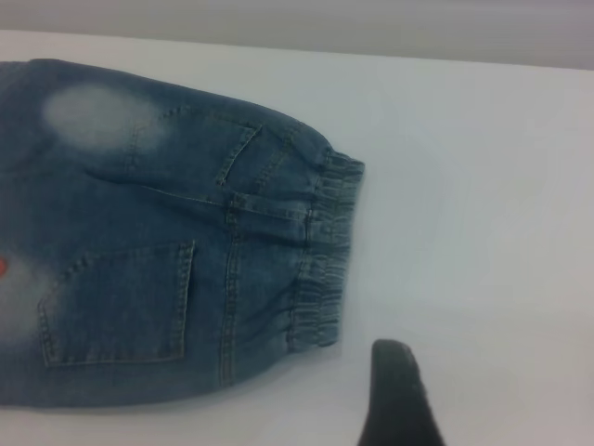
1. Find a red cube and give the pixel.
I can't tell, because I don't see any red cube.
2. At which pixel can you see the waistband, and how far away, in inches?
x=325, y=251, 20 inches
